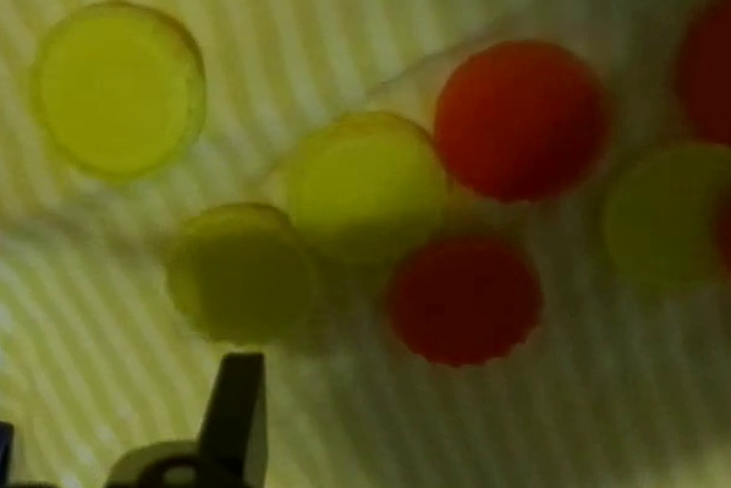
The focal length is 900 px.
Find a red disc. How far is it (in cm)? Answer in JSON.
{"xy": [518, 108], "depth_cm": 16.2}
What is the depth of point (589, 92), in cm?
16.0
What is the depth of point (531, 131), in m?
0.163
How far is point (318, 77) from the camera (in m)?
0.162
